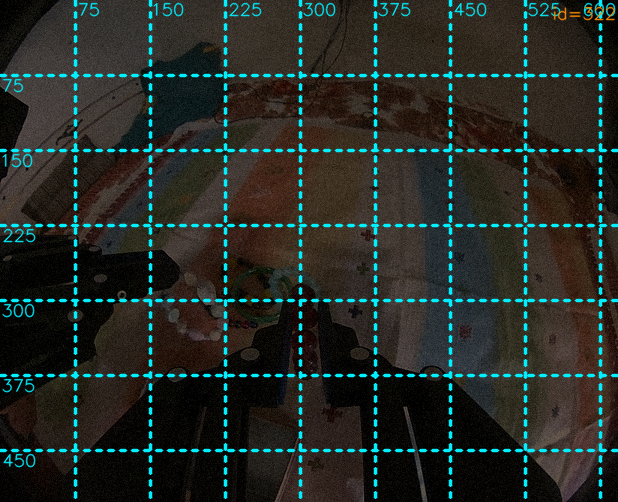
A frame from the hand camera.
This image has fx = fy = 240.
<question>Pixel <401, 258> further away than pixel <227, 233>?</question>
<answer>nope</answer>
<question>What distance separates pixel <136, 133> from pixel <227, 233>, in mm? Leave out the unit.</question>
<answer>694</answer>
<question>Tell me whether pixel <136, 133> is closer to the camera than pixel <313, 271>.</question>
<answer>nope</answer>
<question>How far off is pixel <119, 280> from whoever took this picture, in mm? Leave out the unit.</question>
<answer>84</answer>
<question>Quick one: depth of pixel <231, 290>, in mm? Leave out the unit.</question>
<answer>285</answer>
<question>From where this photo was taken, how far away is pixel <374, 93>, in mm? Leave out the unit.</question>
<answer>638</answer>
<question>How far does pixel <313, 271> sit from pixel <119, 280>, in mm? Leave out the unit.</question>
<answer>232</answer>
